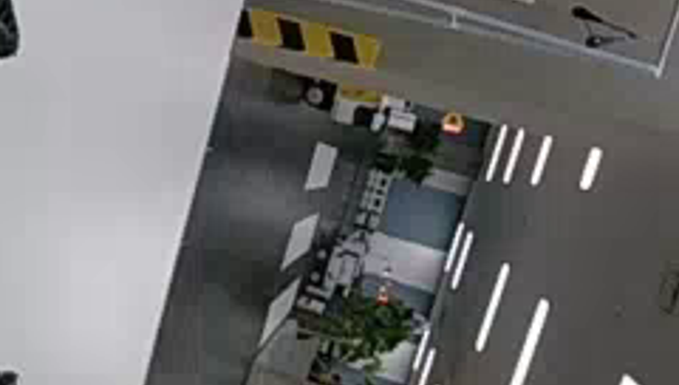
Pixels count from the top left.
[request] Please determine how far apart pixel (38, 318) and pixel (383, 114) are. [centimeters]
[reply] 490.9 cm
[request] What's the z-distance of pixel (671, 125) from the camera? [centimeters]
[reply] 197.2 cm
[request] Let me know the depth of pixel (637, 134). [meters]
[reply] 2.142 m
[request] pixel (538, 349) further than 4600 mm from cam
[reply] yep
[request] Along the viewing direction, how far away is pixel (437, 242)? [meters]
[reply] 13.692 m
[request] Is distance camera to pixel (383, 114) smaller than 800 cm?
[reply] yep
